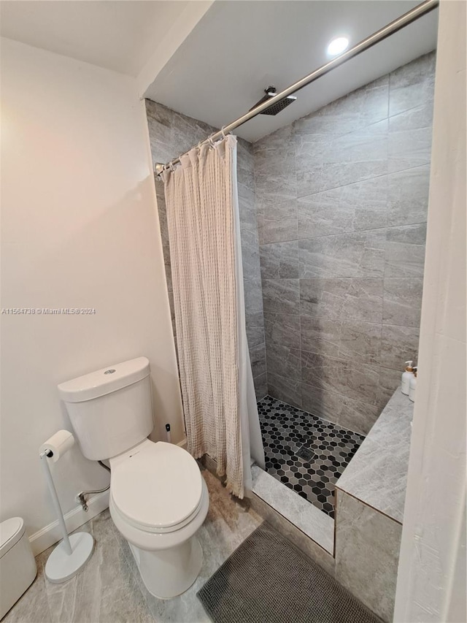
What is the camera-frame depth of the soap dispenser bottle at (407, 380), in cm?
139.7
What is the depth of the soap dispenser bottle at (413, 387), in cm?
134.7
